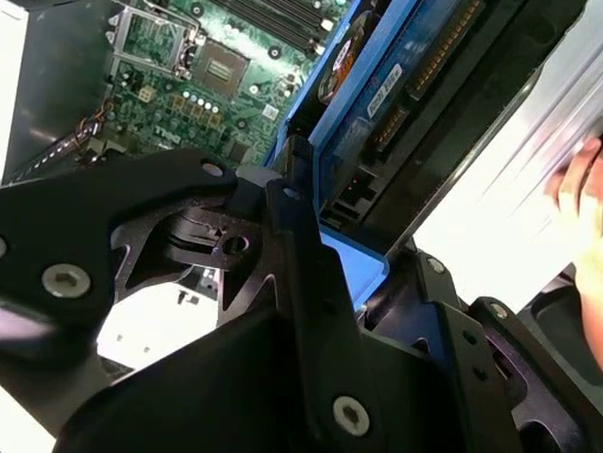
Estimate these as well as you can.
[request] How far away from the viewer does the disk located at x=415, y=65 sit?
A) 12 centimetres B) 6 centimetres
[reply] A
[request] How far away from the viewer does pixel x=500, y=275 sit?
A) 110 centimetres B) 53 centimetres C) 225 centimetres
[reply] B
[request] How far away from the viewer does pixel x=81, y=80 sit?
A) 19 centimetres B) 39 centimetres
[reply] B
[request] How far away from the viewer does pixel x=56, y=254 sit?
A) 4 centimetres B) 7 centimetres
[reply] B
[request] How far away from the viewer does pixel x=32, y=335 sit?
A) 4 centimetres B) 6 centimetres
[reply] B
